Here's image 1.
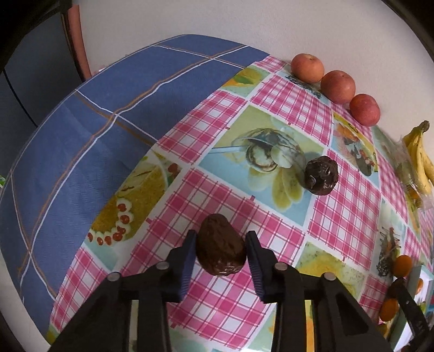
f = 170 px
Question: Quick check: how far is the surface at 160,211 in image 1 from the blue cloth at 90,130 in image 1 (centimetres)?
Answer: 15.8 cm

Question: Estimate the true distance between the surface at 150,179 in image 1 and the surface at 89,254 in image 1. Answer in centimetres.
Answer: 9.5 cm

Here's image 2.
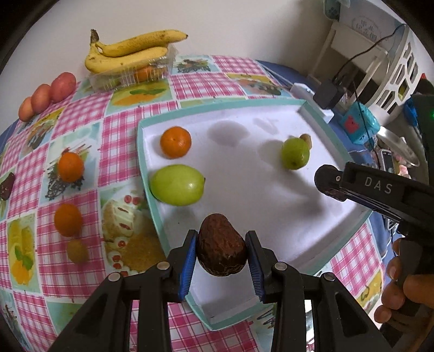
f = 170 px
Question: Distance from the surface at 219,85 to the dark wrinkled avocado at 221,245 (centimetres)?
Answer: 28.6 cm

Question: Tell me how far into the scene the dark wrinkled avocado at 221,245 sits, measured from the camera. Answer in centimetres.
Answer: 10.1 cm

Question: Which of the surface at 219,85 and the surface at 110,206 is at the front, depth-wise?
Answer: the surface at 110,206

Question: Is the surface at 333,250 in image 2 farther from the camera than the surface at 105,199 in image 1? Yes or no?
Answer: yes

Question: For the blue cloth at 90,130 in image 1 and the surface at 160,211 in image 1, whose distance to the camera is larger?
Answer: the blue cloth at 90,130 in image 1

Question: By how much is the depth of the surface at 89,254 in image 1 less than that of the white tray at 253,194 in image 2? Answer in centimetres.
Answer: 7.8 cm

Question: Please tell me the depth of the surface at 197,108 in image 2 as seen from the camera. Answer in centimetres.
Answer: 20.1 cm

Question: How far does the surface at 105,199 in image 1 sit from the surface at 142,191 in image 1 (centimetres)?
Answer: 4.0 cm

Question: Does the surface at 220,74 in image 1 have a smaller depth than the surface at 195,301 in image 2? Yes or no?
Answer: no

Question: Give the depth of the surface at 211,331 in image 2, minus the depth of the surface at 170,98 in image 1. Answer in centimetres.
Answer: -7.2 cm

